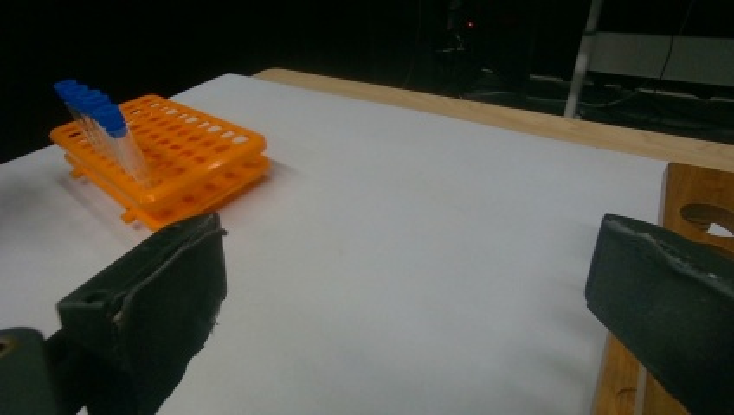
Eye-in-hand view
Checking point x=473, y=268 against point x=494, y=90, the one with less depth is point x=473, y=268.
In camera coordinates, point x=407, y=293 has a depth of 25.3 cm.
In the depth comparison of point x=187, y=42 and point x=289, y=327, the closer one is point x=289, y=327.
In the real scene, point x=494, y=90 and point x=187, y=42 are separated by 149.5 cm, point to point.
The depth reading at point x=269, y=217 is 33.4 cm.
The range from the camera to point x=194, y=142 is 36.2 cm.
